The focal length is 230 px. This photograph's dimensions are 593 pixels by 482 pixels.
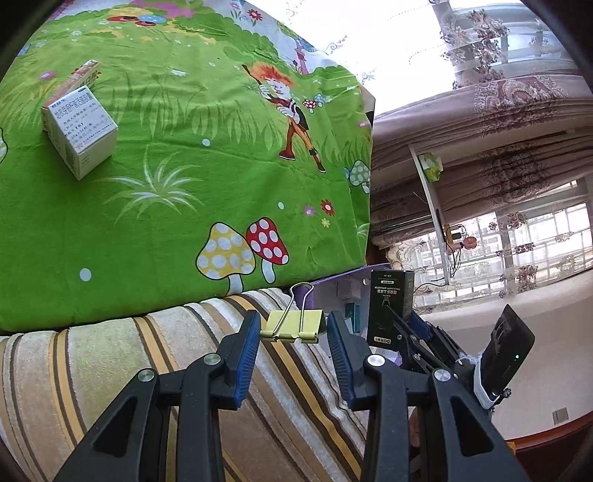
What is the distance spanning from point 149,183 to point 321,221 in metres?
0.244

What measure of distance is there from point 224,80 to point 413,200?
62.41 inches

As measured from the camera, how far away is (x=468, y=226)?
1.340 m

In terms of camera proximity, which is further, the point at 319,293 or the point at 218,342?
the point at 319,293

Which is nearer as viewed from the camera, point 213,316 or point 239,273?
point 213,316

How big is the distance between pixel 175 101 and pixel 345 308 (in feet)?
1.703

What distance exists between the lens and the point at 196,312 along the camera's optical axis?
15.5 cm

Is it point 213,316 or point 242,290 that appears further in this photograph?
point 242,290

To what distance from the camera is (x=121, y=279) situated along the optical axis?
5.42 inches

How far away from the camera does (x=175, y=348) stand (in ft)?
0.387

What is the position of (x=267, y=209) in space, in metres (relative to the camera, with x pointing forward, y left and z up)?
(0.265, 0.029, 0.055)

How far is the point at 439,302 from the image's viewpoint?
1.498 meters

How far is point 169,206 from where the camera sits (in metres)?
0.179

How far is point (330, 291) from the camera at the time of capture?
0.495 m

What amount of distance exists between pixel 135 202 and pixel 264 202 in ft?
0.481

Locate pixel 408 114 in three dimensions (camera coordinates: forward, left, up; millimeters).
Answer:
(743, -496, 603)

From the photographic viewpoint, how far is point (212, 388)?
66 millimetres

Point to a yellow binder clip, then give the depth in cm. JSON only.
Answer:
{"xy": [291, 326], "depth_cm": 11.9}
